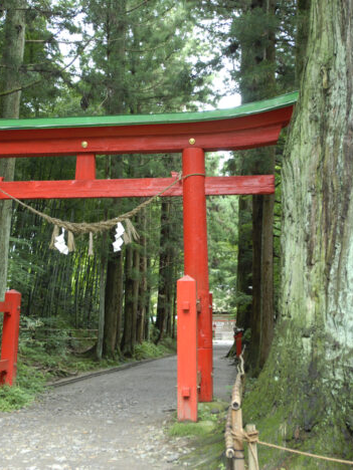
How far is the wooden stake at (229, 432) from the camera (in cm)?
282.2
